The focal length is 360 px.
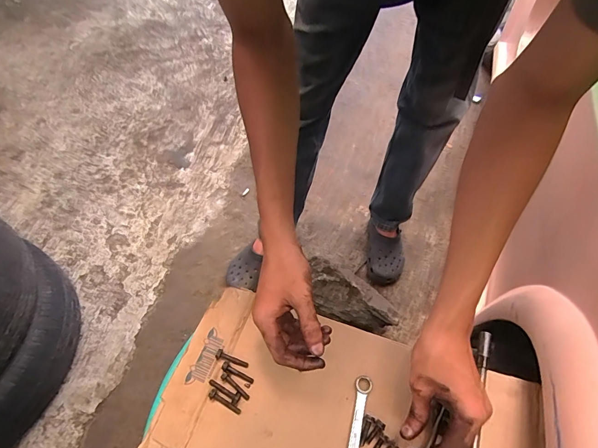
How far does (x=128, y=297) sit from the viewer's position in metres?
0.959

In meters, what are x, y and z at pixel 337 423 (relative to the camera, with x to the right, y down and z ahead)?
(0.042, 0.222, 0.395)

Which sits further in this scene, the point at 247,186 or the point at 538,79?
the point at 247,186

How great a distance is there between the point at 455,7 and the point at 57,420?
3.703 feet

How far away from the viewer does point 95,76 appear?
150.5 cm

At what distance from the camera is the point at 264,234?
0.377m

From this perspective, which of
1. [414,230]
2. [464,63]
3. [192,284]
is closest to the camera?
[464,63]

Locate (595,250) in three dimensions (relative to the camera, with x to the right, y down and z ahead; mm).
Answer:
(334, 31, 412)

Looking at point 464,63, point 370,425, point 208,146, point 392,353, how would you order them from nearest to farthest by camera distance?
point 370,425 → point 392,353 → point 464,63 → point 208,146

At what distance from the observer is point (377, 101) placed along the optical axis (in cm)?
144.7

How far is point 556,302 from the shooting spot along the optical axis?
1.358 ft

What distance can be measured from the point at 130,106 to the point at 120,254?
0.688m

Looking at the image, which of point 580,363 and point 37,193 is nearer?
point 580,363

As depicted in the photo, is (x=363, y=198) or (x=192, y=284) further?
(x=363, y=198)

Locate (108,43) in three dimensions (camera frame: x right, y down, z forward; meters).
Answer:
(-0.892, -0.842, 1.658)

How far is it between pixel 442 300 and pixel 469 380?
75mm

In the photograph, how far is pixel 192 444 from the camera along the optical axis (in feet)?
1.229

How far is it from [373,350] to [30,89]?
1701 mm

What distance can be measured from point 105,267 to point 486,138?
3.313 feet

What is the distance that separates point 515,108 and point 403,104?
492mm

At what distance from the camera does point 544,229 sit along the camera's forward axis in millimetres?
513

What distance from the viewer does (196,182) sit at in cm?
121.1

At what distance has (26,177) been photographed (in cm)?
118.0
